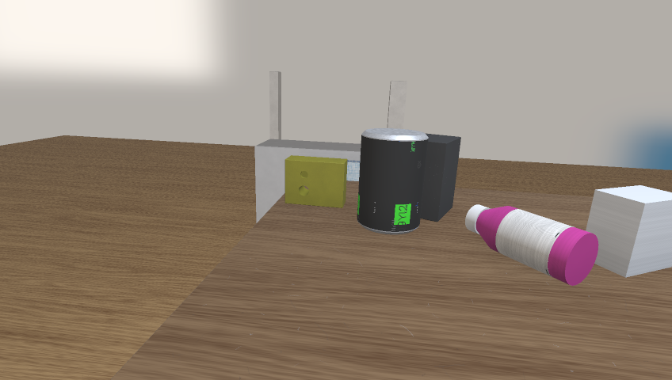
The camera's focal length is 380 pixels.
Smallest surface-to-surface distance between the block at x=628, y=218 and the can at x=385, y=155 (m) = 0.162 m
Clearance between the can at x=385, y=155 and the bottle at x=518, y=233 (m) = 0.050 m
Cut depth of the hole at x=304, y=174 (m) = 0.005 m
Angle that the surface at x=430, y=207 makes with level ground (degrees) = 90°
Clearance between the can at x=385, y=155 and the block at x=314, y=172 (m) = 0.039 m
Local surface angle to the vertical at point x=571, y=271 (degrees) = 0°
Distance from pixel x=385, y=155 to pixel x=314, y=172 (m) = 0.130 m
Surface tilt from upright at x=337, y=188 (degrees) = 0°
